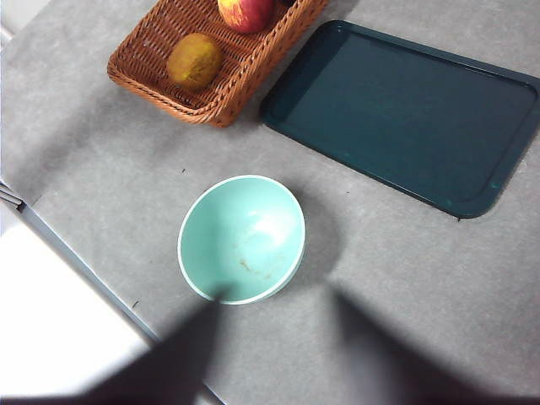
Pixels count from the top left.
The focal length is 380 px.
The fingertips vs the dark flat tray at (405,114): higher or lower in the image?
Lower.
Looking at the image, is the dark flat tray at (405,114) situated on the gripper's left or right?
Right.
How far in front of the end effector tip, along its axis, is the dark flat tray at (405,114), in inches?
11.7 in.
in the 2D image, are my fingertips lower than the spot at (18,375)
No.
